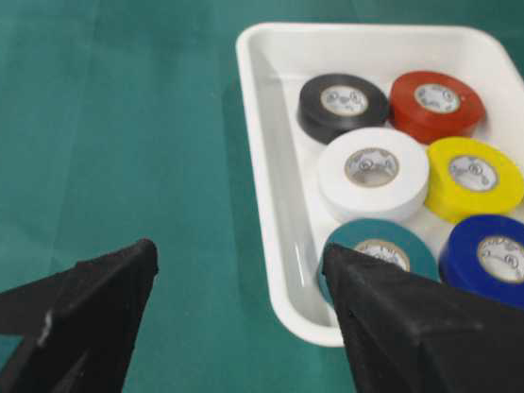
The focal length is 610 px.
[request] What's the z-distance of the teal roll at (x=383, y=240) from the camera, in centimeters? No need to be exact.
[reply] 39 centimeters
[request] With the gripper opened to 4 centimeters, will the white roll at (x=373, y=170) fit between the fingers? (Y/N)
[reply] N
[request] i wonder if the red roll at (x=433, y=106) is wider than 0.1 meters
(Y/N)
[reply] N
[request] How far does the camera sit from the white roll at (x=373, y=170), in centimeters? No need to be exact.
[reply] 44 centimeters
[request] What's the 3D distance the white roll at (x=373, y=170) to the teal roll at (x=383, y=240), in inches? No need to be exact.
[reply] 3 inches
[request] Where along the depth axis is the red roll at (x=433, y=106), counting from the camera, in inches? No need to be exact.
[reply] 19 inches
